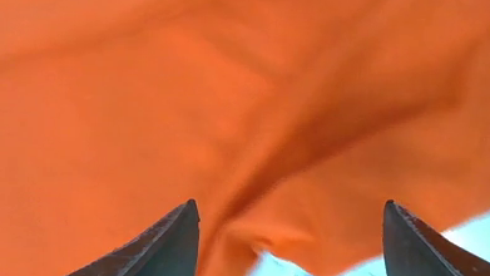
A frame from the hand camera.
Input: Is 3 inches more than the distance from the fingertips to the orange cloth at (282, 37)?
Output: no
